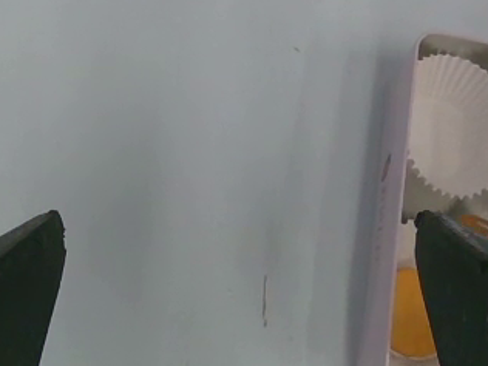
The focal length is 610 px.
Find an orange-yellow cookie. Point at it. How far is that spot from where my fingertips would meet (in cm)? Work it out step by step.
Where the fingertips would meet: at (237, 229), depth ≈ 14.9 cm
Orange-yellow cookie: at (413, 338), depth ≈ 29.8 cm
Ahead = object depth - fingertip depth = 29.8 - 14.9 = 14.9 cm
Right of the fingertips ≈ 8.5 cm
Down from the fingertips ≈ 7.2 cm
Distance = √(ahead² + right² + down²) = √(14.9² + 8.5² + 7.2²) = 18.6 cm
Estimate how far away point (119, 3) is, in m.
0.355
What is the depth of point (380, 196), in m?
0.318
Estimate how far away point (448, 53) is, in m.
0.322
